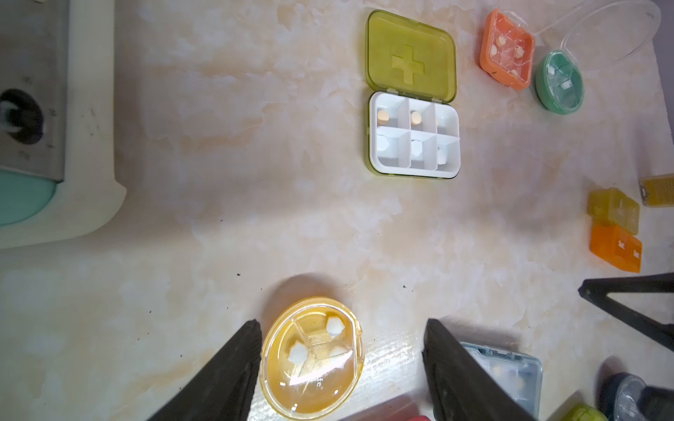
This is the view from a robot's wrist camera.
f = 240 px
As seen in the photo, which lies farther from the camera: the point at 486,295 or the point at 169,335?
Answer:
the point at 486,295
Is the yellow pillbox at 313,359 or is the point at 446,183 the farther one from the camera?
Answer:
the point at 446,183
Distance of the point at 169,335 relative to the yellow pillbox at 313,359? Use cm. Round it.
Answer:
10 centimetres
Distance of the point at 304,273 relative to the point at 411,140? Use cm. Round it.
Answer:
15 centimetres
